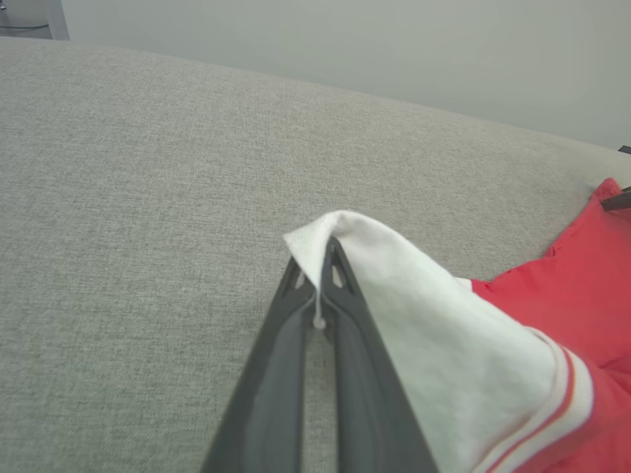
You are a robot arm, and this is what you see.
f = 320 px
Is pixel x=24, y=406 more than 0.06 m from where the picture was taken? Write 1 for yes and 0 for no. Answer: 1
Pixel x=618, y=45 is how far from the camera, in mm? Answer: I'd say 543 mm.
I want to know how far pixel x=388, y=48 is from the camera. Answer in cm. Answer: Somewhere near 53.1 cm.
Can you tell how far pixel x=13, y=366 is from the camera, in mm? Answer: It's about 118 mm away.
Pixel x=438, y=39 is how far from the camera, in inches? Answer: Estimated at 20.6 in.
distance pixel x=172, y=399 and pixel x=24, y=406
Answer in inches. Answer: It's about 2.1 in.
